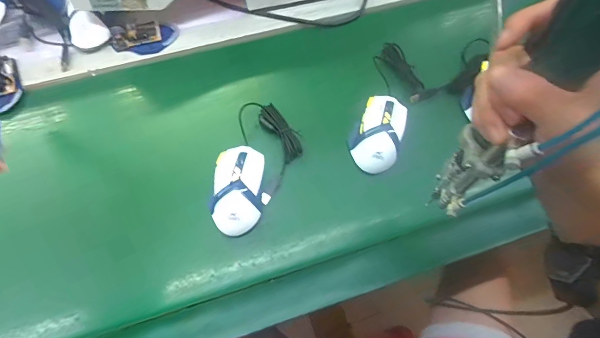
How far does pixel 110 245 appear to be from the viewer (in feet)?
1.60

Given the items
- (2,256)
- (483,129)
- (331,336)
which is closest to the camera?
(483,129)

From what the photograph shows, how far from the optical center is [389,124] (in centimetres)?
49.3

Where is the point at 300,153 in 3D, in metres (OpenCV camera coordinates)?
(0.001, -0.024, 0.511)

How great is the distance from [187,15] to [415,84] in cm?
43.5

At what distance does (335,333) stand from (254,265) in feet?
2.80

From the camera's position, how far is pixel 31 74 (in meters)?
0.58

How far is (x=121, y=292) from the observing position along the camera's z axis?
478 mm

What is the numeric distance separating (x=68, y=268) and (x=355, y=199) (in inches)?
15.74

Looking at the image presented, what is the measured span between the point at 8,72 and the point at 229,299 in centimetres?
53.2

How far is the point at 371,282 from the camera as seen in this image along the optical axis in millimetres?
453

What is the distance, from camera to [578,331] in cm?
33.7

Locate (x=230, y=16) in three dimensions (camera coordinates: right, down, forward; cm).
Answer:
(-13.1, -29.0, 65.5)

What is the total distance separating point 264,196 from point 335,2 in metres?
0.41

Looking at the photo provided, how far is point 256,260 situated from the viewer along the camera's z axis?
45.4cm

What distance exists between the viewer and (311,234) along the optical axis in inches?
18.72

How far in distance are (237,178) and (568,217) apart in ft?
1.17

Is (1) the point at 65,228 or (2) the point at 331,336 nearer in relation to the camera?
(1) the point at 65,228

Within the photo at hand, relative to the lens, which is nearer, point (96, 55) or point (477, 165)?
point (477, 165)

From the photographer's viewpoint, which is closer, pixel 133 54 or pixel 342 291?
pixel 342 291

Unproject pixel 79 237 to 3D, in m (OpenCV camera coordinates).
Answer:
(-0.301, 0.093, 0.472)

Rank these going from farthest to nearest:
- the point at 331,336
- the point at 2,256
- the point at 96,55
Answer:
the point at 331,336 > the point at 96,55 > the point at 2,256

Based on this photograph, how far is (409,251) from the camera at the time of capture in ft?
1.55
